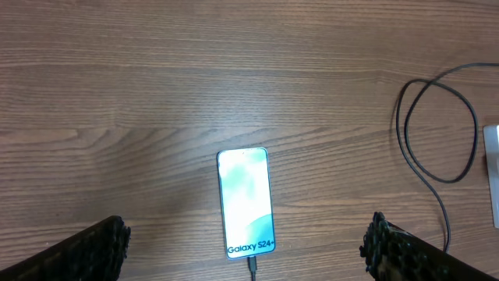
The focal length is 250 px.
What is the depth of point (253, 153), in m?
0.382
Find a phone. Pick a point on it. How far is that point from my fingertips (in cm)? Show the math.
Where the fingertips would meet: pixel (247, 230), depth ≈ 9.5 cm
Phone: pixel (243, 163), depth ≈ 37.8 cm
Ahead = object depth - fingertip depth = 37.8 - 9.5 = 28.3 cm
Right of the fingertips ≈ -0.9 cm
Down from the fingertips ≈ 0.0 cm
Total distance = sqrt(ahead^2 + right^2 + down^2) = sqrt(28.3^2 + (-0.9)^2 + 0.0^2) = 28.3 cm
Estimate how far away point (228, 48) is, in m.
0.393
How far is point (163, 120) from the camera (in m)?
0.363
